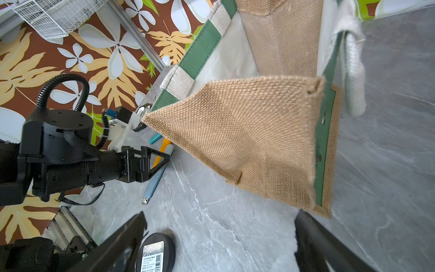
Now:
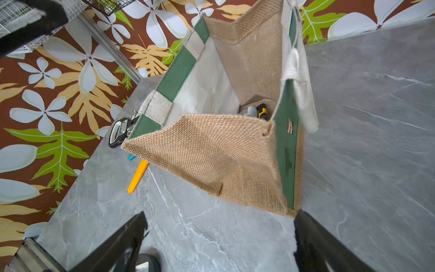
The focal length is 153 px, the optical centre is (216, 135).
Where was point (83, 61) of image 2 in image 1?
[112, 48]
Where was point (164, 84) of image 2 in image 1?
[187, 60]
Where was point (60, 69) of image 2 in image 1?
[92, 55]
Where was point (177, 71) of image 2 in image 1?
[201, 47]
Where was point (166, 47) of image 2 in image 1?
[190, 33]
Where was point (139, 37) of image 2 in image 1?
[164, 23]
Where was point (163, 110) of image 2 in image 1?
[185, 87]
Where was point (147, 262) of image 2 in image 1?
[162, 242]
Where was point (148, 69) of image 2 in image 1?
[171, 57]
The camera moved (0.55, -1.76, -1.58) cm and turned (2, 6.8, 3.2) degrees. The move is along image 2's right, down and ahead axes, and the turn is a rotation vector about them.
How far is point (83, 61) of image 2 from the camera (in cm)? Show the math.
Same point in image 1: (112, 48)
Lens distortion: small, but non-square pixels can throw off triangulation
Estimated depth ≈ 63.9 cm
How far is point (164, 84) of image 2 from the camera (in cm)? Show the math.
Same point in image 1: (187, 60)
Lens distortion: small, but non-square pixels can throw off triangulation
Estimated depth ≈ 22.7 cm
